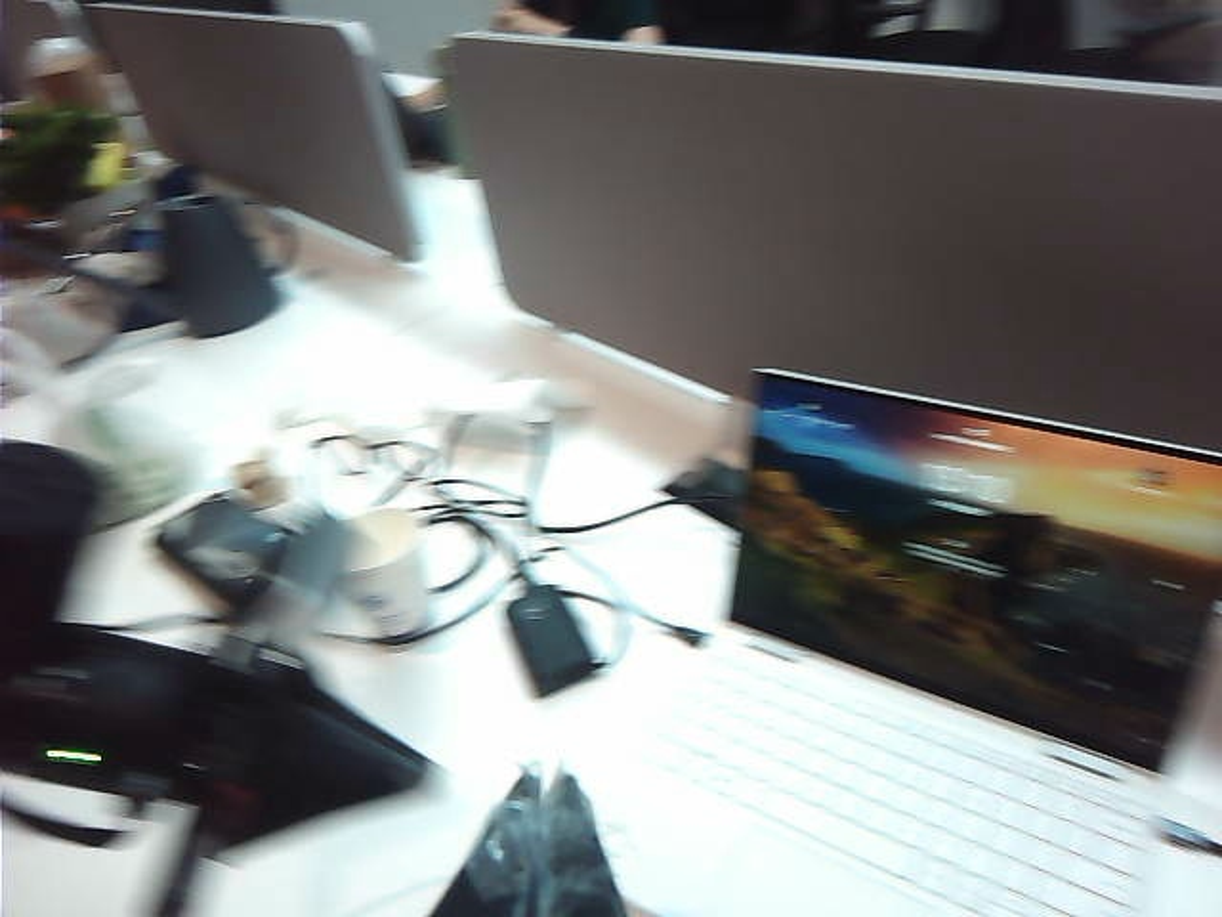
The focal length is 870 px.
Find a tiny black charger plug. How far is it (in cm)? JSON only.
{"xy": [554, 648], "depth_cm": 64.8}
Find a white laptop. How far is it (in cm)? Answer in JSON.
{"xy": [930, 711], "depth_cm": 57.5}
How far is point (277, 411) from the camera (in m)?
1.03
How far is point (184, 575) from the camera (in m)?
0.81
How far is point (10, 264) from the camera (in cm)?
144.2
